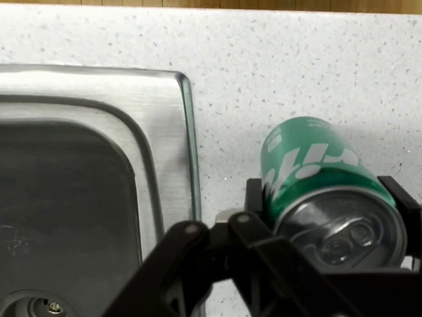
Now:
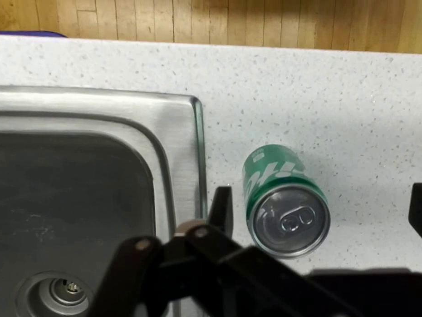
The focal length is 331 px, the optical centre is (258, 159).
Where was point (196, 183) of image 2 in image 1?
[187, 180]
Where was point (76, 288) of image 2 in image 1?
[58, 307]
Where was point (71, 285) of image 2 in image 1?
[52, 304]
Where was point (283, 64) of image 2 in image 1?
[286, 31]
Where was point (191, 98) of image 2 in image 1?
[177, 74]
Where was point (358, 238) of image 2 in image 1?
hidden
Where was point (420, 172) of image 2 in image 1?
out of view
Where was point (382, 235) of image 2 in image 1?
hidden
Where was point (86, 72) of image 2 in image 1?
[47, 45]
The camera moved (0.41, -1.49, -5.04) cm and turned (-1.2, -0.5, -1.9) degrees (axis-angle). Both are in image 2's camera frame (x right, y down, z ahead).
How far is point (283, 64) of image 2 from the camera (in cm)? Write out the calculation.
Match in image 1: (286, 31)
Lens distortion: small
With the camera's turn undone = (286, 31) rotated by (1.2, 0.5, 1.9) degrees = (294, 24)
Parallax in y = 24 − 64 = -40 px
Pixels from centre = 24 − 159 = -135 px
Depth = (focal length × move down − pixels from centre × move ahead) ÷ parallax = (331 × (-1.49) − (-135) × (-5.04)) ÷ (-40) = (-493.19 − 680.4) ÷ (-40) = -1173.59 ÷ (-40) = 29.3 cm
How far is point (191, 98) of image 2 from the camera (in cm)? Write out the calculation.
Match in image 1: (177, 74)
Lens distortion: small
With the camera's turn undone = (177, 74) rotated by (1.2, 0.5, 1.9) degrees = (183, 64)
Parallax in y = 64 − 98 = -34 px
Pixels from centre = 64 − 159 = -95 px
Depth = (focal length × move down − pixels from centre × move ahead) ÷ parallax = (331 × (-1.49) − (-95) × (-5.04)) ÷ (-34) = (-493.19 − 478.8) ÷ (-34) = -971.99 ÷ (-34) = 28.6 cm
